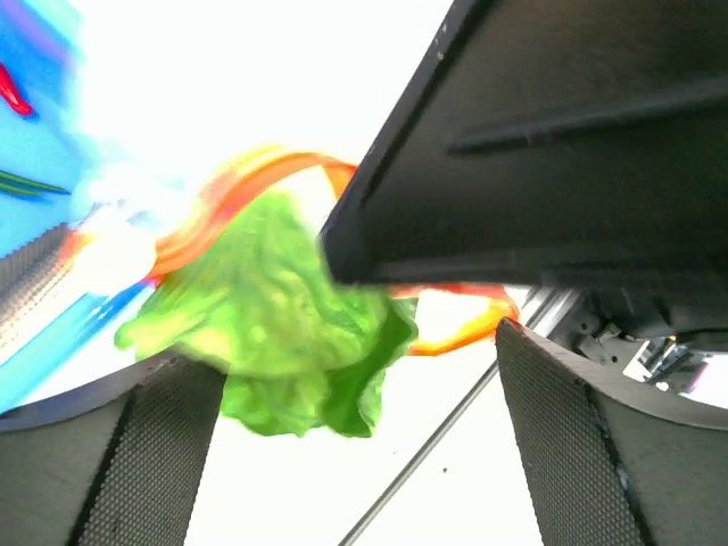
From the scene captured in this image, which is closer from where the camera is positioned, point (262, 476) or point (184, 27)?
point (262, 476)

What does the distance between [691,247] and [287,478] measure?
325 millimetres

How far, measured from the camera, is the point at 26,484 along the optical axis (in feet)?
0.201

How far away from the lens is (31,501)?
0.063m

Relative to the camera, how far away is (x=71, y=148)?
1.086ft

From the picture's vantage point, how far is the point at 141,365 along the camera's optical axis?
0.104 metres

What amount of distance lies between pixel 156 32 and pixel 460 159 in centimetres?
39.3

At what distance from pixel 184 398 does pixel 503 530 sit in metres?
0.331

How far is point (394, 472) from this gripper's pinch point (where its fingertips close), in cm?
23.7

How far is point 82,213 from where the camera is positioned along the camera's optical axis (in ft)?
1.061

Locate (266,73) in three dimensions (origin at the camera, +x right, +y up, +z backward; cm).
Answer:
(-8.3, 16.7, -37.8)

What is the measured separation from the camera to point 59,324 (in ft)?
0.665

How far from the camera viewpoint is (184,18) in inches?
14.65

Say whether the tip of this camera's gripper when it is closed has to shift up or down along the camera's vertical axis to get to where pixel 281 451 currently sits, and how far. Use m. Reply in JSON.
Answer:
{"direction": "down", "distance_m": 0.116}

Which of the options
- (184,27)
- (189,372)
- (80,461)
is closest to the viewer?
(80,461)

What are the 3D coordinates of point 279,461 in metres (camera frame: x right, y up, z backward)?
(-0.063, -0.141, -0.324)

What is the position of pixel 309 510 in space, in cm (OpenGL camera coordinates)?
(-4.0, -17.7, -32.3)

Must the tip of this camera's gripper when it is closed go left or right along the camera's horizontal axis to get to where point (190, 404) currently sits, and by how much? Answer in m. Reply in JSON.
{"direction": "left", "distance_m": 0.044}

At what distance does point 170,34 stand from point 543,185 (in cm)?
40.0

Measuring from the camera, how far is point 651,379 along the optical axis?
1.307ft

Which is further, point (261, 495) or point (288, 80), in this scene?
point (288, 80)

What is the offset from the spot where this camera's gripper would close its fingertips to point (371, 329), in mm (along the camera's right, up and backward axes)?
(4, 0, 18)

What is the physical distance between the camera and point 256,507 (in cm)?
31.5

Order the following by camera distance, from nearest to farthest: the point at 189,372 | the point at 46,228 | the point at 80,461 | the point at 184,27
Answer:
the point at 80,461, the point at 189,372, the point at 46,228, the point at 184,27

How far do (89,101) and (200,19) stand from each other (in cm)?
11.6

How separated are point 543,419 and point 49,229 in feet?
1.132

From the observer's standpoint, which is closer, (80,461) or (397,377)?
(80,461)
